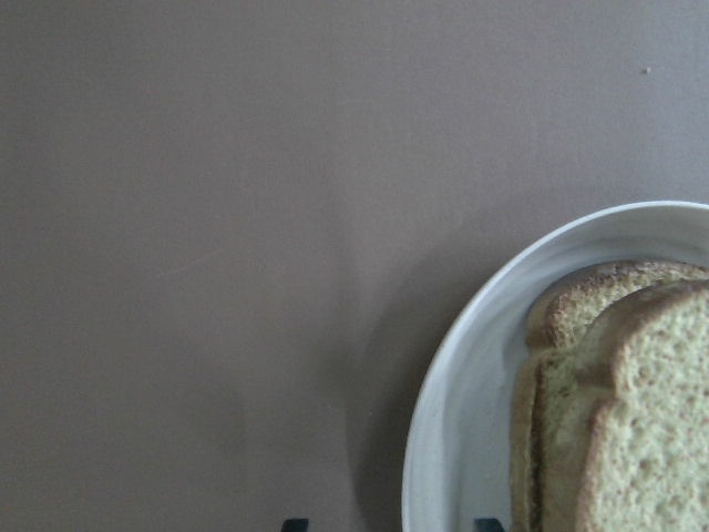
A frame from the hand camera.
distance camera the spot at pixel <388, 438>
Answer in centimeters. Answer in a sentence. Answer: Measured from the camera, the spot at pixel <388, 438> is 19.5 cm away.
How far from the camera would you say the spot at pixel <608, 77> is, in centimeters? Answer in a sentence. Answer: Relative to the camera, the spot at pixel <608, 77> sits at a depth of 21.4 cm.
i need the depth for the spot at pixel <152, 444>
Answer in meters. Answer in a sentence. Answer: The distance from the camera to the spot at pixel <152, 444> is 0.181 m.
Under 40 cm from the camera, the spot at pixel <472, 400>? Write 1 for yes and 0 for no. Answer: 1
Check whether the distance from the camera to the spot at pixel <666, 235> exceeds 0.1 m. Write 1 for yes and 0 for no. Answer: 1
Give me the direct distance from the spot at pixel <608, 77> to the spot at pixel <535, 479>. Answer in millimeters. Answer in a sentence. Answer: A straight line from the spot at pixel <608, 77> to the spot at pixel <535, 479> would be 162 mm long.
